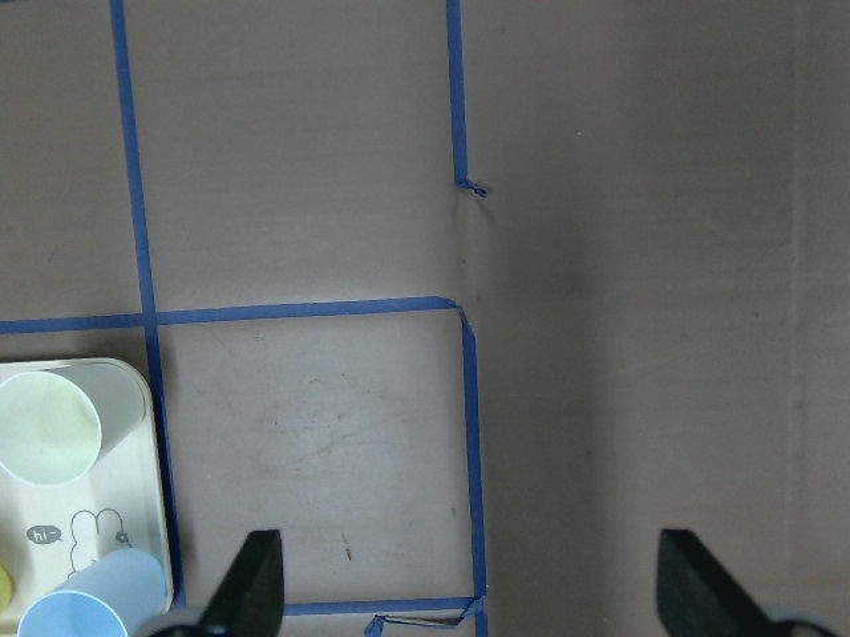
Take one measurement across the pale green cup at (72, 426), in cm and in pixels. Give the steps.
True span: about 7.6 cm
Opposite edges: (72, 366), (72, 481)
Apparent span = 481 - 366 = 115 px
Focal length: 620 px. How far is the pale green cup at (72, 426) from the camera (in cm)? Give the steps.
Depth = focal length * true span / apparent span = 620 * 7.6 / 115 = 41.0 cm
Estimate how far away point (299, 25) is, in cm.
43.7
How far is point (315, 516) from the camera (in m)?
0.481
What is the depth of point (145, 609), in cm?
44.0
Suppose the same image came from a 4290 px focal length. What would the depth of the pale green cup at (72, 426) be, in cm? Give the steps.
Depth = focal length * true span / apparent span = 4290 * 7.6 / 115 = 283.5 cm
